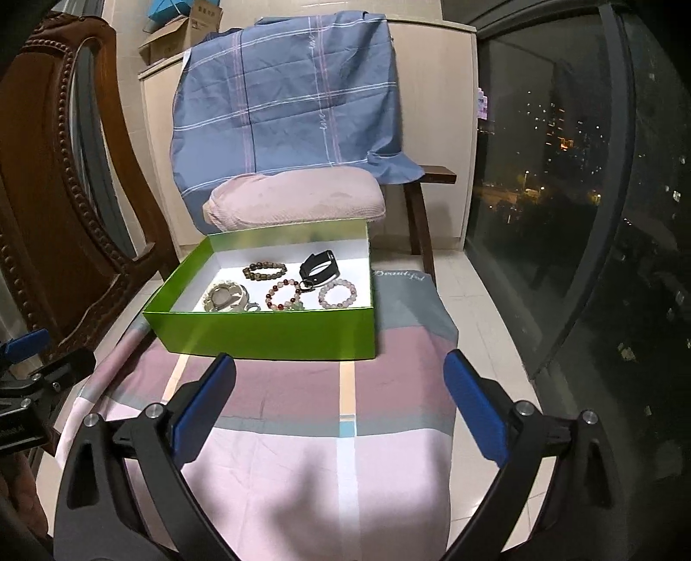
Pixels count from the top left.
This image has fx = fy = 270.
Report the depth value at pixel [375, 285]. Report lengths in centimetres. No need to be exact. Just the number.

37

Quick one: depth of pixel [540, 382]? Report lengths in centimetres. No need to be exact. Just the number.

58

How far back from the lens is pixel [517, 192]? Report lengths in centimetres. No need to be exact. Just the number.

76

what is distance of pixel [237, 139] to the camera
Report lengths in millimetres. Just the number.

897

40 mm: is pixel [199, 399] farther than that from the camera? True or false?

True

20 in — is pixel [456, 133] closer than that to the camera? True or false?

False

